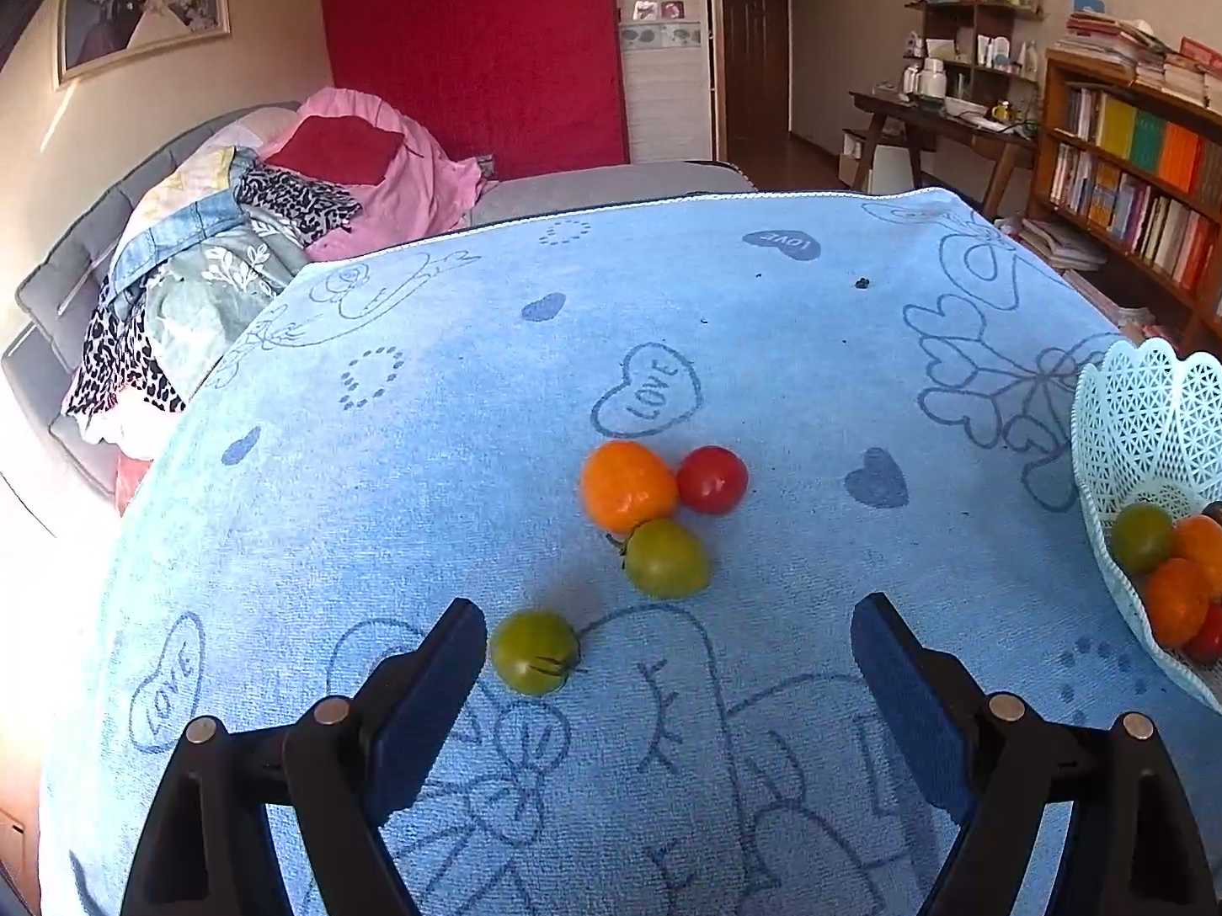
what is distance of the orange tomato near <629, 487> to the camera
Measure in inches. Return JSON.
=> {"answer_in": 7.7}
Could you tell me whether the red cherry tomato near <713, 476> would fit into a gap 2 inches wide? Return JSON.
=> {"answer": true}
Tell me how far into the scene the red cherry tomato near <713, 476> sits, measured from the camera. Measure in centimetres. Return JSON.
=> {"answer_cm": 20.5}
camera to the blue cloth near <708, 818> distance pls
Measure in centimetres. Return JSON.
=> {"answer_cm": 13.2}
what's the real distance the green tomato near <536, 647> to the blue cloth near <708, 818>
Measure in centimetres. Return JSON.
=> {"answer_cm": 7.8}
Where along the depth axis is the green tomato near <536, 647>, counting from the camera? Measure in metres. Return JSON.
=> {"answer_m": 0.153}
